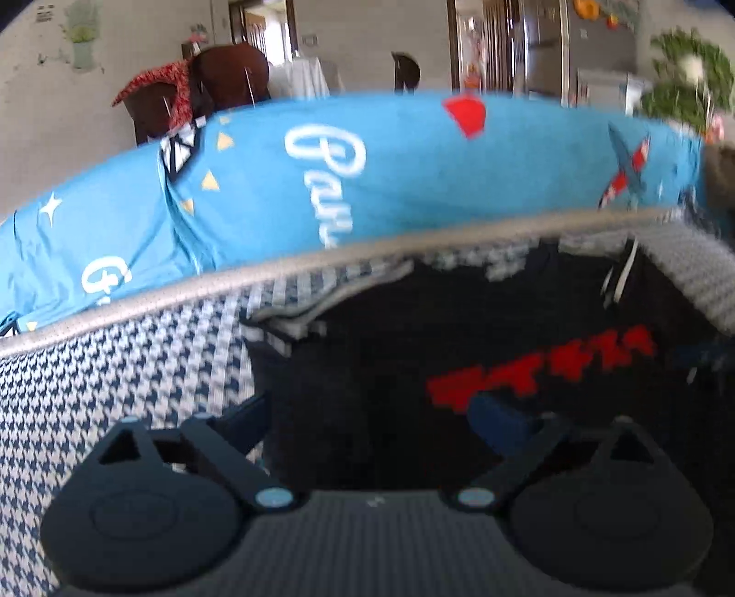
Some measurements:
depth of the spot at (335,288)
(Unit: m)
0.308 m
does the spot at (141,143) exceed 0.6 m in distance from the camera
yes
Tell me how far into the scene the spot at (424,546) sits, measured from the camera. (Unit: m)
0.046 m
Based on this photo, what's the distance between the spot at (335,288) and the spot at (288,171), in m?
0.142 m
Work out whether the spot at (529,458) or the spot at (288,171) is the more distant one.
the spot at (288,171)
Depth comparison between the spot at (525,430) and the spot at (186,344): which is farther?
the spot at (186,344)
